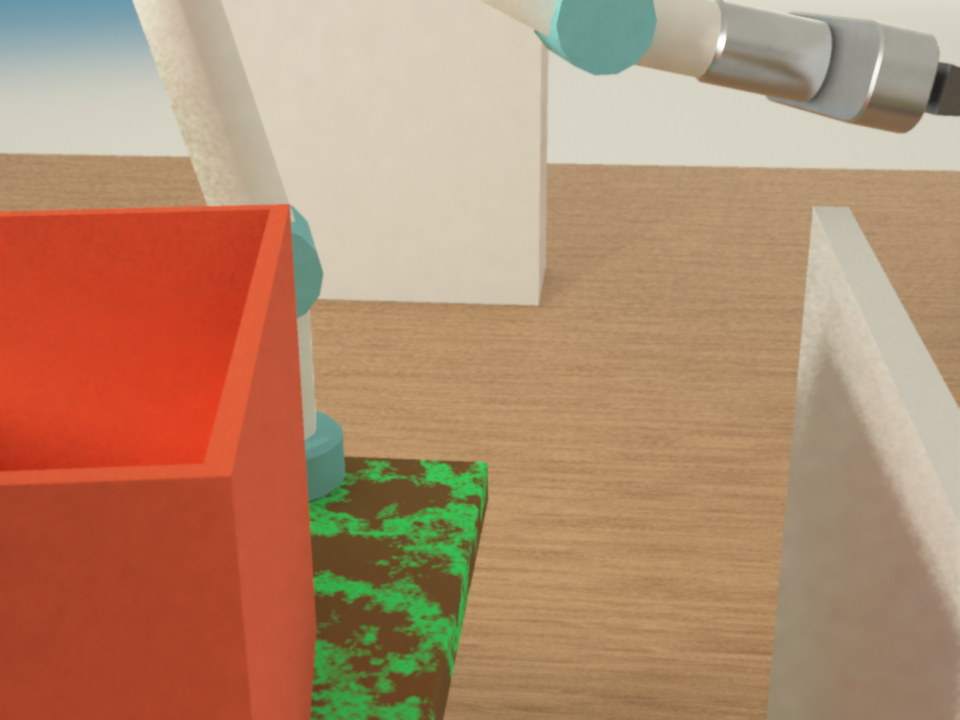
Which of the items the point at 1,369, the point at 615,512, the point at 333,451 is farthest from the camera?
the point at 615,512

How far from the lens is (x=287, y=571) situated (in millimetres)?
510

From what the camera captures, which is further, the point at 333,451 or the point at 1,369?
the point at 333,451

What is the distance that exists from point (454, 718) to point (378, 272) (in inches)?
68.80

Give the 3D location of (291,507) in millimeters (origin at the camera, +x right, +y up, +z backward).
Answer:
(-76, -59, -540)

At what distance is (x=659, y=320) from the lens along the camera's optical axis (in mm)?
3353

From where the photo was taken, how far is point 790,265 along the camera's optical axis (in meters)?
3.748

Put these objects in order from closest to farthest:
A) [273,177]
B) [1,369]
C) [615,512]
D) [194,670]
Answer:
[194,670] < [1,369] < [273,177] < [615,512]

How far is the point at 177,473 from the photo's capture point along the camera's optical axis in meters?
0.349

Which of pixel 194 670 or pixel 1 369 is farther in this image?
pixel 1 369

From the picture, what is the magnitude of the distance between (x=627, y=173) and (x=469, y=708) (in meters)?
3.069

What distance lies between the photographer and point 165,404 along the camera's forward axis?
61.0 centimetres

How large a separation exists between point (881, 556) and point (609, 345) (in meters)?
2.658

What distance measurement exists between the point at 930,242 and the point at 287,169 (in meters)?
1.900

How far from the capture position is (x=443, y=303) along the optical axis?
11.414 ft

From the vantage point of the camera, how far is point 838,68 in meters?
0.764

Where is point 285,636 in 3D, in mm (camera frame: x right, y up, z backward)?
(-72, -102, -492)

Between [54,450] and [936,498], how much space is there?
38.5 centimetres

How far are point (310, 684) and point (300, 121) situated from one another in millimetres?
2839

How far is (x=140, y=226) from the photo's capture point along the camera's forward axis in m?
0.578

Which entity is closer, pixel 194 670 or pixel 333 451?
pixel 194 670

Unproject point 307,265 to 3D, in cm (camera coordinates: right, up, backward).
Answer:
(-9.5, 5.2, -73.8)

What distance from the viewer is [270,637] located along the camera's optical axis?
1.431 feet
